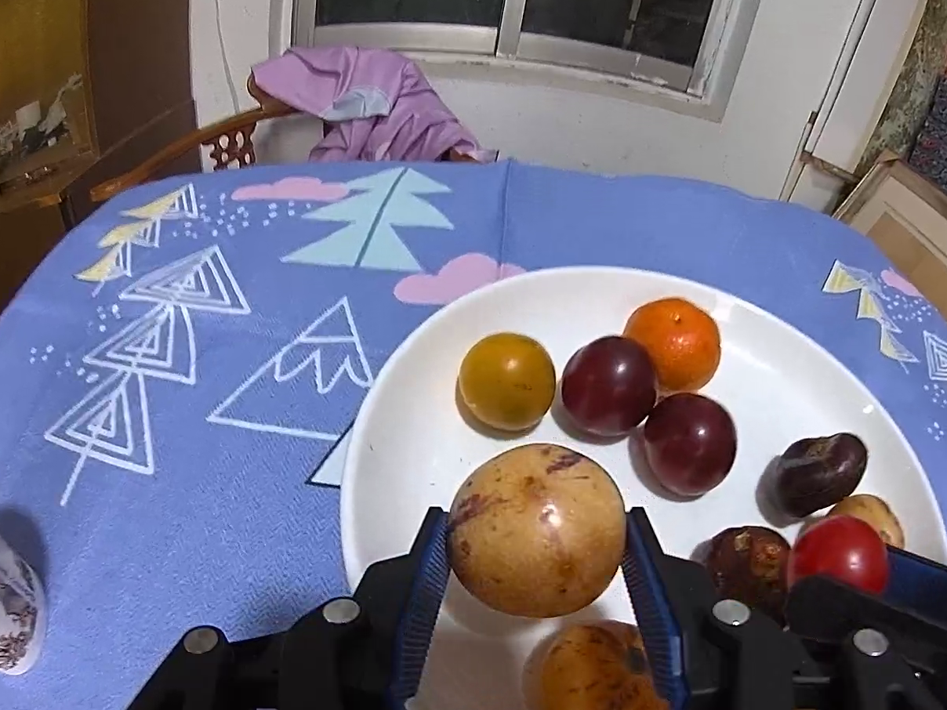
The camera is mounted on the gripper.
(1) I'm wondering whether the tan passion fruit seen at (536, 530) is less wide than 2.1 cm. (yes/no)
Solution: No.
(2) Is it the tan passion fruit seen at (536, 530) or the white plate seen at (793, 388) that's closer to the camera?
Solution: The tan passion fruit.
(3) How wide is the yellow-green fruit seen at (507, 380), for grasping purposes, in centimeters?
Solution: 3.7 cm.
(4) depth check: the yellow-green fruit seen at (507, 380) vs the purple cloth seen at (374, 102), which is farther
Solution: The purple cloth.
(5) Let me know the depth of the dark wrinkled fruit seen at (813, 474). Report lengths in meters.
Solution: 0.168 m.
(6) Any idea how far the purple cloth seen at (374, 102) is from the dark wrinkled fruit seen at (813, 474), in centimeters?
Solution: 88.0 cm.
